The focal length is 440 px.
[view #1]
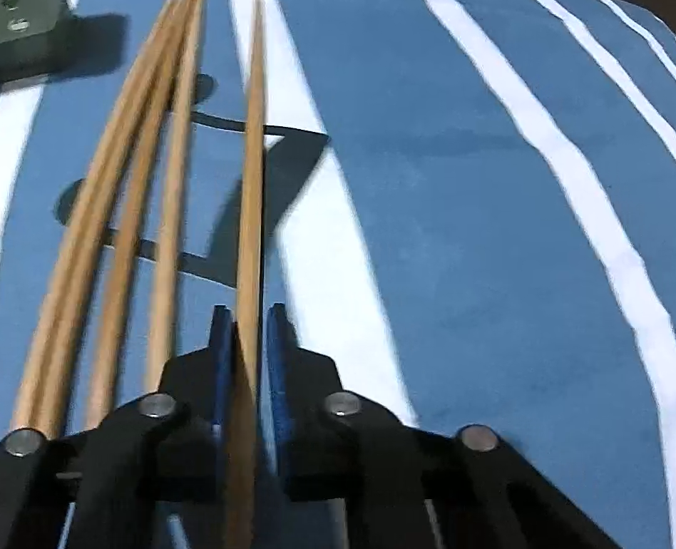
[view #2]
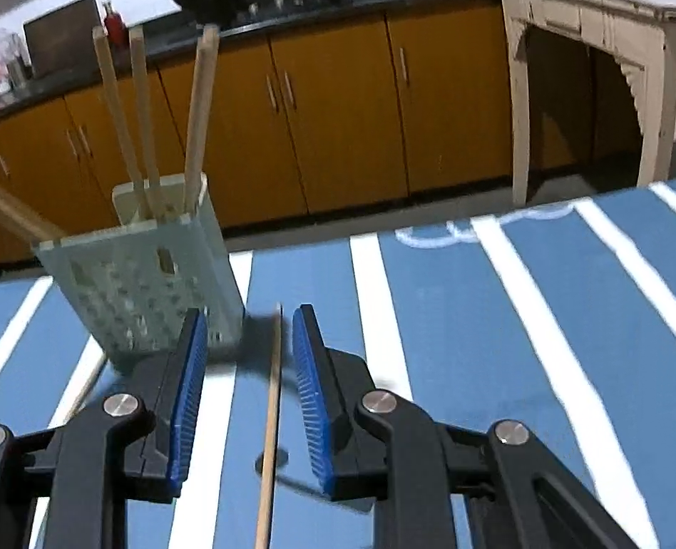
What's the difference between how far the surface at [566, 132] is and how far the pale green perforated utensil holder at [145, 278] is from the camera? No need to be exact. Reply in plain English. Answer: Depth difference is 1198 millimetres.
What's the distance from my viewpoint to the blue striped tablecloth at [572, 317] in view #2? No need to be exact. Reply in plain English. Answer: Its depth is about 332 millimetres.
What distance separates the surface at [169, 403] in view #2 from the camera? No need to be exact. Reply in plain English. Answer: The surface at [169, 403] in view #2 sits about 80 millimetres away.
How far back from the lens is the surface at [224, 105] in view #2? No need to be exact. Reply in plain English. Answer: About 1328 millimetres.
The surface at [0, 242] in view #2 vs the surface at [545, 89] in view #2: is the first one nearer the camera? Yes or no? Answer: No
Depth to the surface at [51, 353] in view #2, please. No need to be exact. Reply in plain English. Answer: About 369 millimetres from the camera.
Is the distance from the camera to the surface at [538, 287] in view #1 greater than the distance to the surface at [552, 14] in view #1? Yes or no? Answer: No
